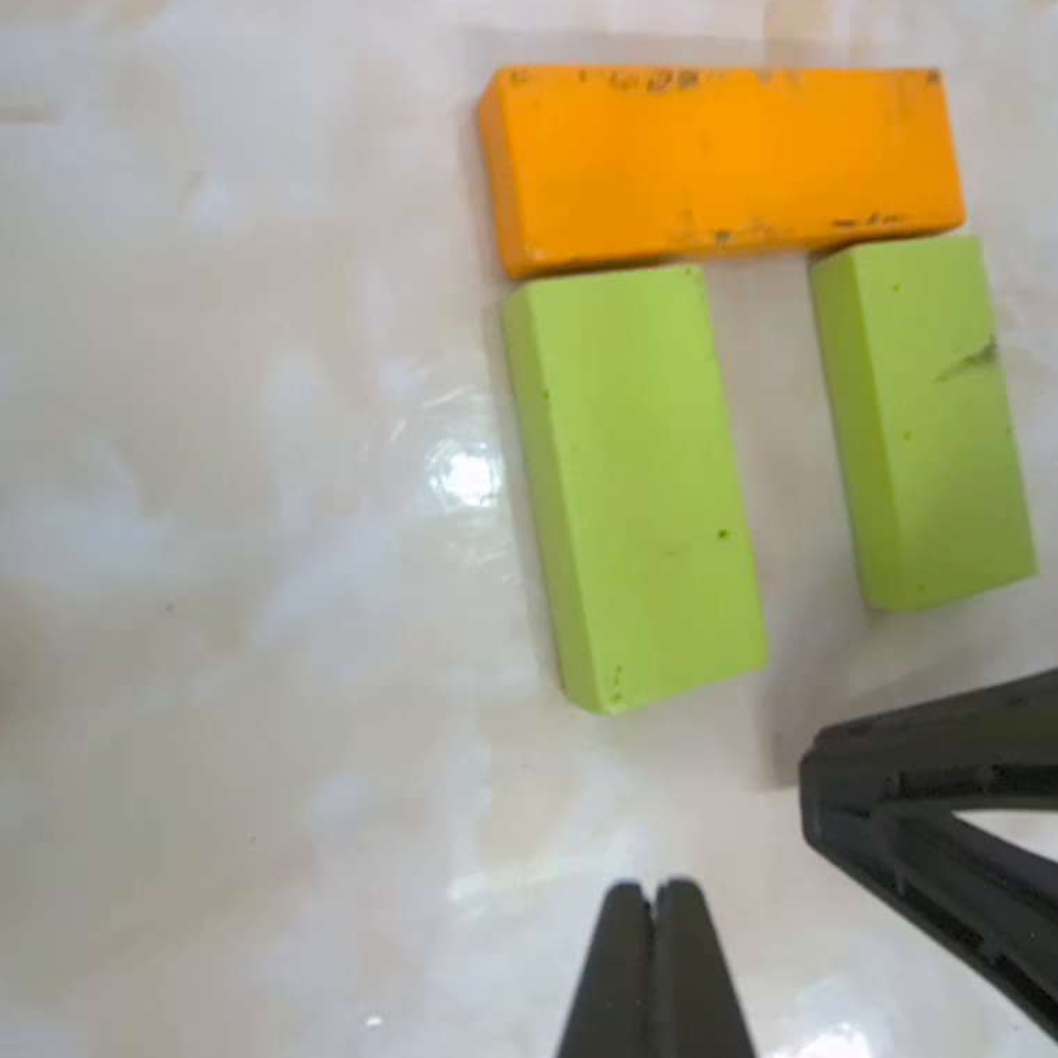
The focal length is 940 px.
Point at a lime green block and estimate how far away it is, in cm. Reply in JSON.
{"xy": [637, 501], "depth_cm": 14.0}
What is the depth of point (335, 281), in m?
0.14
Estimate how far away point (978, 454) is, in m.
0.17
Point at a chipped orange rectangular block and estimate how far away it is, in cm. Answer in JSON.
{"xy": [647, 163], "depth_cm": 14.7}
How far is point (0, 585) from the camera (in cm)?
11.8
